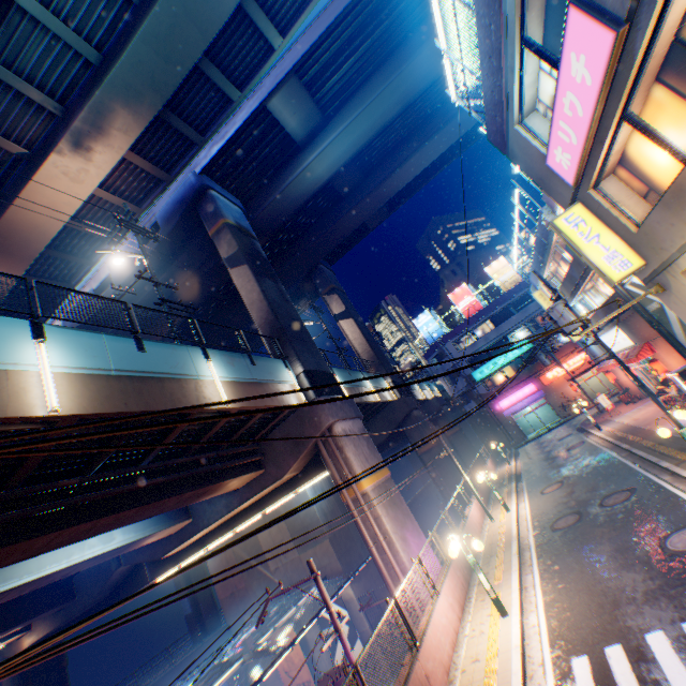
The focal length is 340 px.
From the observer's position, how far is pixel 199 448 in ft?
46.6

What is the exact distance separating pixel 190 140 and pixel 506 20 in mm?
17127

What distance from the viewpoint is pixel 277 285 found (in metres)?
20.9

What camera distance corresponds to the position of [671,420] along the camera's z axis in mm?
15883

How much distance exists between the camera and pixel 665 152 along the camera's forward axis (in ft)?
21.1

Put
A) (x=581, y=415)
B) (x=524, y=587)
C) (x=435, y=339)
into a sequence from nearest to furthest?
(x=524, y=587) < (x=581, y=415) < (x=435, y=339)

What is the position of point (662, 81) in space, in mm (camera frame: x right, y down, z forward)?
(5750, -4690, 6164)

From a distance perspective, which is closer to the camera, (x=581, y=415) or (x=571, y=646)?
(x=571, y=646)

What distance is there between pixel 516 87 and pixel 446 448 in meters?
17.0

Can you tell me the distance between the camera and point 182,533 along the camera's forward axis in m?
18.2

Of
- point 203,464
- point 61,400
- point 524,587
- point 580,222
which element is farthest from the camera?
point 203,464

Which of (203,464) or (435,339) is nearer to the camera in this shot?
(203,464)

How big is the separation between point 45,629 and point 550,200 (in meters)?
40.0

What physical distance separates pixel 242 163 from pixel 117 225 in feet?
38.0

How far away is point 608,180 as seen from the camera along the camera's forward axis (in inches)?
357

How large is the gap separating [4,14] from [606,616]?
2612 cm

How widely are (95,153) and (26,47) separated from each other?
3.80 meters

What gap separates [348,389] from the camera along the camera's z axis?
21859 mm

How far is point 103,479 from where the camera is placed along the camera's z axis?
10625 mm

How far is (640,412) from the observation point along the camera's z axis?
74.0 feet

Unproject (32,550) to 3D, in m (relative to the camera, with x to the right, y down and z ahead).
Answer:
(-8.47, 5.66, 9.36)

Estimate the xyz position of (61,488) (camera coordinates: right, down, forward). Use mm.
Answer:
(-7908, 4082, 9641)
